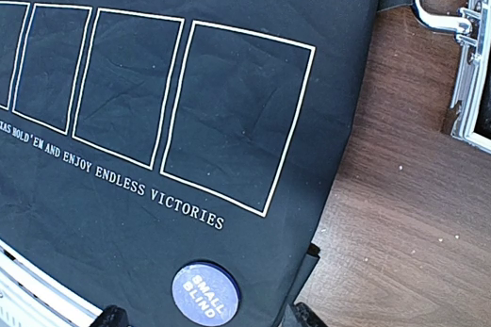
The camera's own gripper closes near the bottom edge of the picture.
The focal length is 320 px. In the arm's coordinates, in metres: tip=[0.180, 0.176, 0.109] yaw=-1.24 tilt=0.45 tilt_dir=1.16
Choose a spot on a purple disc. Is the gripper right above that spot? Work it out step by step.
Purple disc: at (205, 291)
Where the gripper would land: (258, 228)
Gap right in the picture ~ -0.032 m
Gap up in the picture ~ -0.048 m
Picture right, in the arm's axes = (cos(yaw), sin(yaw)) = (cos(-1.24), sin(-1.24)) = (0.325, -0.946)
Picture up, in the arm's axes = (-sin(yaw), cos(yaw)) = (0.946, 0.325)
Move = gap right * picture right + gap up * picture up = -0.032 * (0.325, -0.946) + (-0.048) * (0.946, 0.325) = (-0.056, 0.015) m
New position = tip + move = (0.180, 0.176) + (-0.056, 0.015) = (0.124, 0.191) m
Length of the move = sqrt((-0.056)**2 + 0.015**2) = 0.058 m
Lined up (within 0.02 m)? 0.058 >= 0.02, so no
